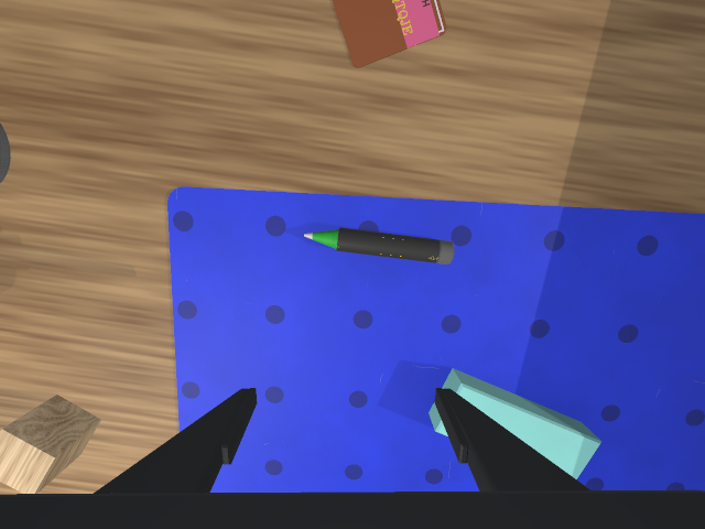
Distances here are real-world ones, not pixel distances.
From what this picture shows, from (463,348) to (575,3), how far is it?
203mm

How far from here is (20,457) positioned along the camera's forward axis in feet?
0.597

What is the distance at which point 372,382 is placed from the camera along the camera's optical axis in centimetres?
20.6

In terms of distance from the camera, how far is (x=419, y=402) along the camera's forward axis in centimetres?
20.8

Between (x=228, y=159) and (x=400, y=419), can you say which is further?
(x=400, y=419)

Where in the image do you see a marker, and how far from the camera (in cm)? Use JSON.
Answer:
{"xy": [387, 245], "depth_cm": 17.6}

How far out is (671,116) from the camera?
0.176 metres

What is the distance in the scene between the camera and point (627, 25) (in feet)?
0.552

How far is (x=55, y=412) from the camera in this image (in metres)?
0.202

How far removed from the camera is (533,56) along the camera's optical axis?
0.563ft

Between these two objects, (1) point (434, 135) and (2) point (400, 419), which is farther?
(2) point (400, 419)

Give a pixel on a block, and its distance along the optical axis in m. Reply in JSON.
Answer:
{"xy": [525, 422], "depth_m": 0.187}

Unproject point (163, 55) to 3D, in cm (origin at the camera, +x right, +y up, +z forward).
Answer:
(-10.6, 11.7, 17.4)

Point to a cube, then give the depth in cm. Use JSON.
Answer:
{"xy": [43, 443], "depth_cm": 18.4}

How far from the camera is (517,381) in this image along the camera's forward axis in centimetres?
20.4

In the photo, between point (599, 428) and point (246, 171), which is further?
point (599, 428)

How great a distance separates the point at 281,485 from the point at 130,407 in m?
0.118

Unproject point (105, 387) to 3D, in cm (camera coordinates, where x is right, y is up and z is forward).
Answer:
(-16.7, -8.3, 21.1)

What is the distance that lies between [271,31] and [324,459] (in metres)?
0.268

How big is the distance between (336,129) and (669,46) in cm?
18.7
